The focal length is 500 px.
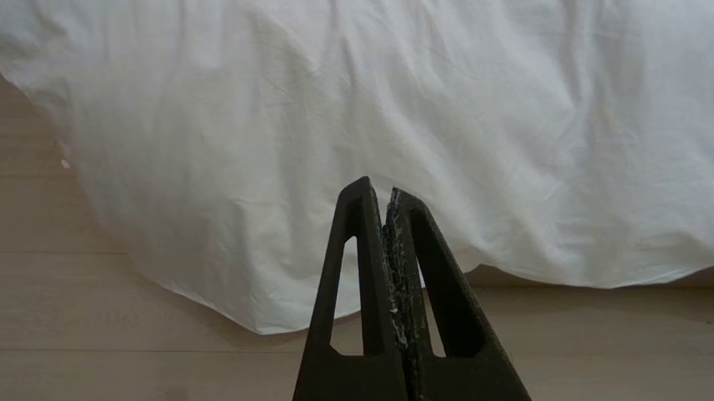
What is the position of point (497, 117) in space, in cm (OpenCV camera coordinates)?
(13.0, -7.7, 47.8)

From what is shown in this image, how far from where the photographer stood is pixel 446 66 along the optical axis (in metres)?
0.462

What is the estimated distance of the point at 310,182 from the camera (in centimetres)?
52.1

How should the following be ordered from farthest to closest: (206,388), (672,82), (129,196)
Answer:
(206,388), (129,196), (672,82)

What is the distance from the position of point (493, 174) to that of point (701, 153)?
7.56 inches

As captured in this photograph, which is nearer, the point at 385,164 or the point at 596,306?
the point at 385,164

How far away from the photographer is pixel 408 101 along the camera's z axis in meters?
0.472

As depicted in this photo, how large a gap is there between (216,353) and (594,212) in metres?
0.579

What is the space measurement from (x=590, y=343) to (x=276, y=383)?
50.3cm

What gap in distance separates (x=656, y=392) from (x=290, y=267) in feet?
1.979

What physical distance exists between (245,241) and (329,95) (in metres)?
0.184

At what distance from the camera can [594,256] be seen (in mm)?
563

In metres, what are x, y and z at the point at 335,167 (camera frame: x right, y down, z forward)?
(-0.022, -0.033, 0.509)

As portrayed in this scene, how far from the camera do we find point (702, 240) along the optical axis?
0.523m

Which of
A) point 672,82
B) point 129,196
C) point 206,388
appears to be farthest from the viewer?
point 206,388

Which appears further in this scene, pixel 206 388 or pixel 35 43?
pixel 206 388

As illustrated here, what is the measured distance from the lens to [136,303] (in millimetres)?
831

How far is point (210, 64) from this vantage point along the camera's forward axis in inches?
18.43

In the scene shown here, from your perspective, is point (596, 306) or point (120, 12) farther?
point (596, 306)

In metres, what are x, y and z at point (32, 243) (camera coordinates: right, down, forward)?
(-0.600, 0.079, 0.910)

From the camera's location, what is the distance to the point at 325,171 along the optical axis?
0.514 m

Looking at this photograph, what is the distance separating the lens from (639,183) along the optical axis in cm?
49.9

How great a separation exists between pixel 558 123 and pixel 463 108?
96 millimetres
